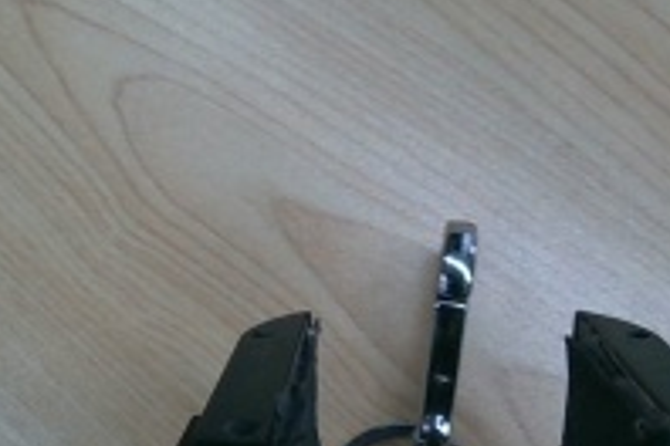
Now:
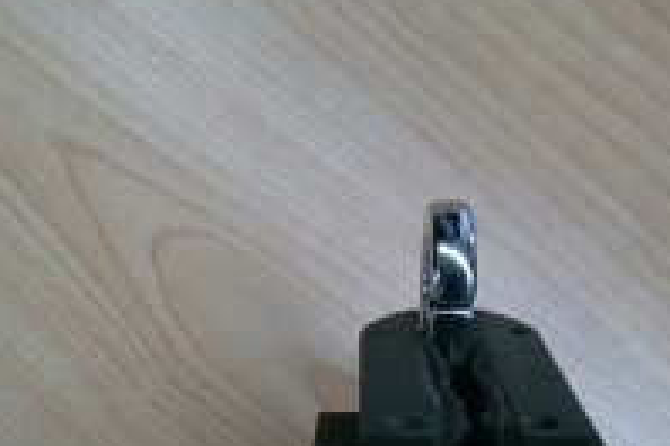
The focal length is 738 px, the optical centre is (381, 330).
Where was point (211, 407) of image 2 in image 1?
[178, 245]
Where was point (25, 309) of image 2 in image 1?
out of view
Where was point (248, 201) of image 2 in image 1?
[208, 42]
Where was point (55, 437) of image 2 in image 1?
[27, 280]
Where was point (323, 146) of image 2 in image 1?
out of view
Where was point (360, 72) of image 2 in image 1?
out of view
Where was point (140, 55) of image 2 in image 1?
out of view
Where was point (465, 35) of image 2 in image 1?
out of view
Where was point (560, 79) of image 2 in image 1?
out of view
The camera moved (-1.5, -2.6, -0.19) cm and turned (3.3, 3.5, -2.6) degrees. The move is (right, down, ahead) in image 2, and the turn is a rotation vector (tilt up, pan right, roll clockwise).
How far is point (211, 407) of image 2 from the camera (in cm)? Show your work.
In image 1: (178, 245)
Lens distortion: small
With the camera's turn undone = (178, 245) rotated by (-3.3, -3.5, 2.6) degrees = (133, 276)
Parallax in y = 276 - 407 = -131 px
Pixels from centre = 276 - 330 = -54 px
Depth = (focal length × move down - pixels from centre × move ahead) / parallax = (738 × (-2.6) - (-54) × (-0.19)) / (-131) = (-1918.8 - 10.26) / (-131) = -1929.06 / (-131) = 14.7 cm
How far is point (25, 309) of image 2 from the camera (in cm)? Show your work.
In image 1: out of view, so can't triangulate
Depth by eye ≈ 14.9 cm
